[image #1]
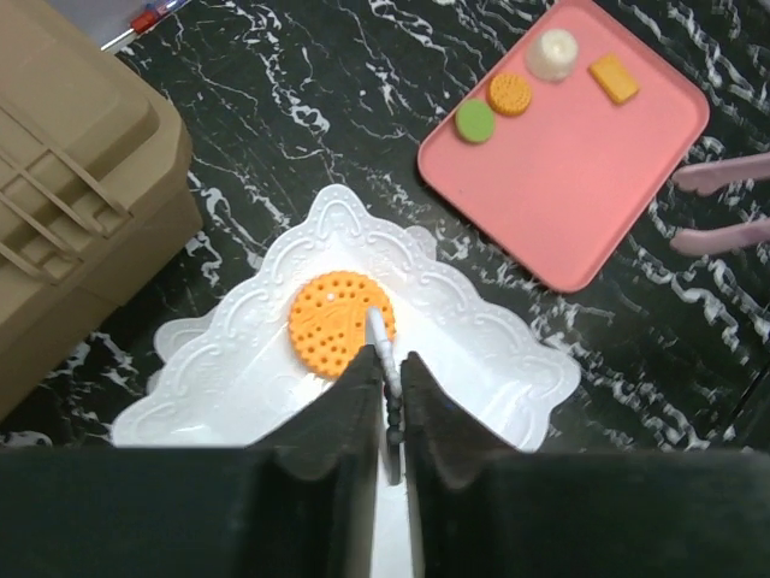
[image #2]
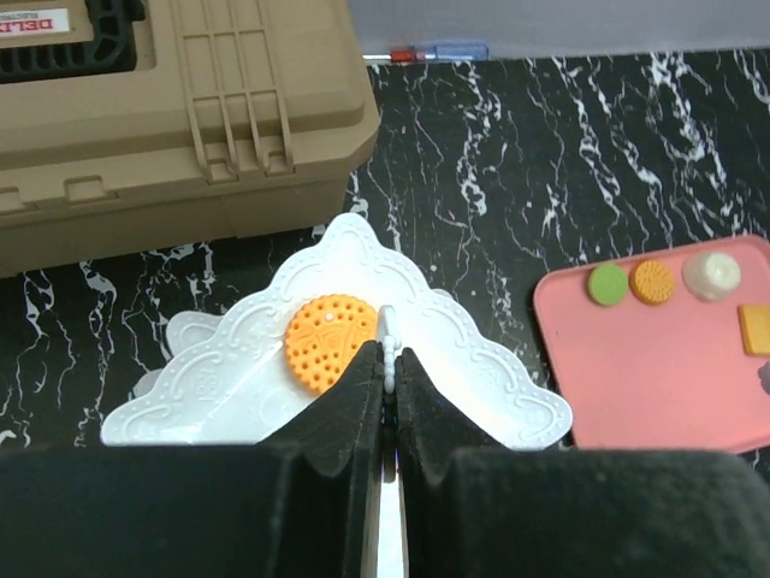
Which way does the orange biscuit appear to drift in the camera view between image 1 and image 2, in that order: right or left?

right

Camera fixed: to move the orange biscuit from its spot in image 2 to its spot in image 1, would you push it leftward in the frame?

yes

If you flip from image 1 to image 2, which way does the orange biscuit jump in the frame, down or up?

down

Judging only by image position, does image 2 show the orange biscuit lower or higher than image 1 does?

lower

